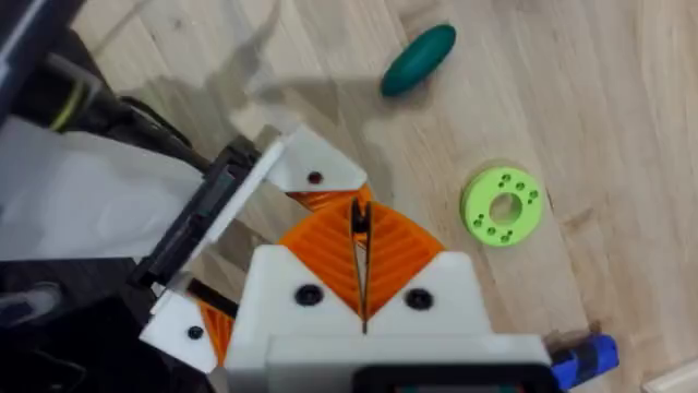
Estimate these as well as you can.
Before I do anything, I need to know how wide the dark green vegetable is. Give it in meters. Roughly is fine. Just the number. -> 0.03
Let me know the length of the dark green vegetable. Give it in meters. Roughly is fine. Just the number. -> 0.09
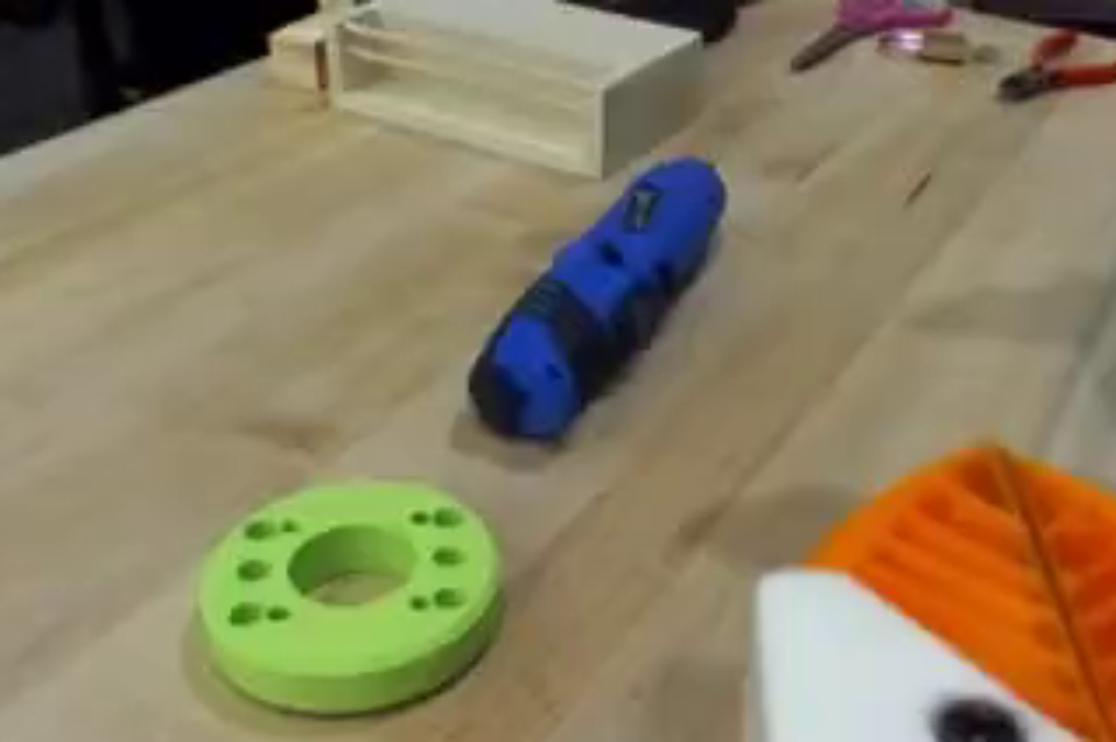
Before I do anything, I need to know how wide the blue screwdriver is. Give it in meters. Roughly is fine. Just the number. -> 0.05
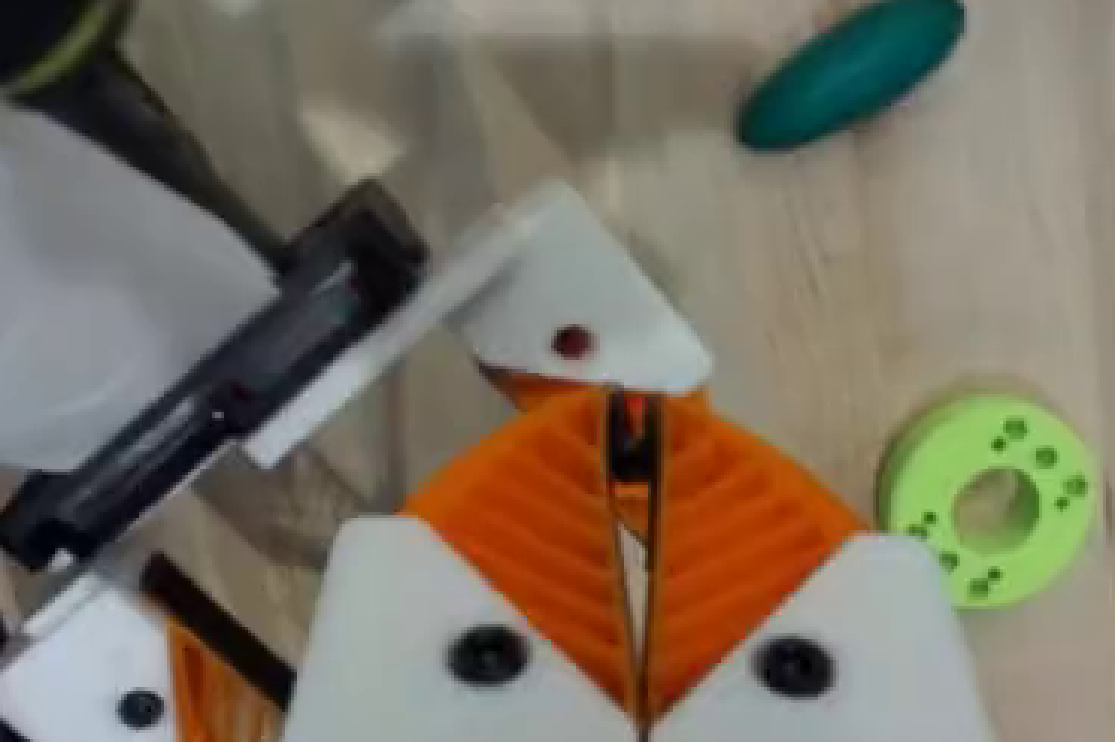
Before I do anything, I need to know how wide the dark green oblong vegetable is. Give it in meters. Roughly is fine. Just the number. -> 0.04
